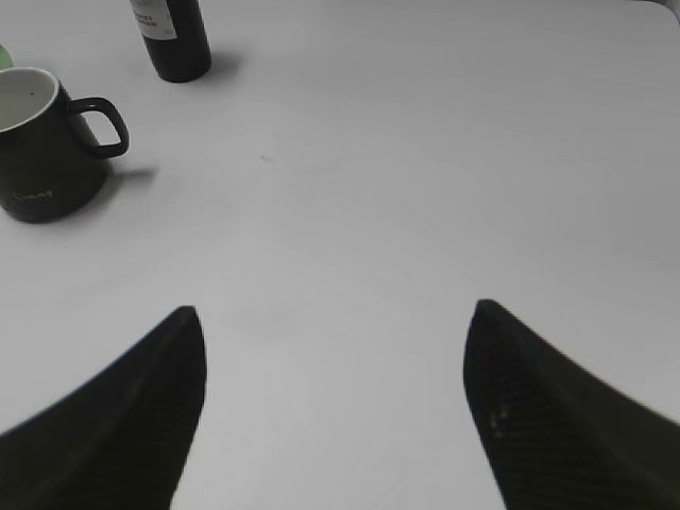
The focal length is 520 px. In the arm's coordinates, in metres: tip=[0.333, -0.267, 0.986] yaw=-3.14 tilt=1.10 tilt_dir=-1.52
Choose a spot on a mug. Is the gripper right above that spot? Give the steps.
Mug: at (55, 167)
Spot straight below the gripper: below the picture
Error right in the picture ≈ -0.219 m
Error up in the picture ≈ 0.230 m
Picture right, in the arm's axes = (cos(yaw), sin(yaw)) = (cos(-3.14), sin(-3.14)) = (-1.000, -0.002)
Picture up, in the arm's axes = (-sin(yaw), cos(yaw)) = (0.002, -1.000)
Move = error right × picture right + error up × picture up = -0.219 × (-1.000, -0.002) + 0.230 × (0.002, -1.000) = (0.219, -0.230) m
Goal = tip + move = (0.333, -0.267) + (0.219, -0.230) = (0.552, -0.497) m
Length of the move = √(0.219² + (-0.230)²) = 0.318 m
Lined up (within 0.02 m)? 0.318 ≥ 0.02, so no
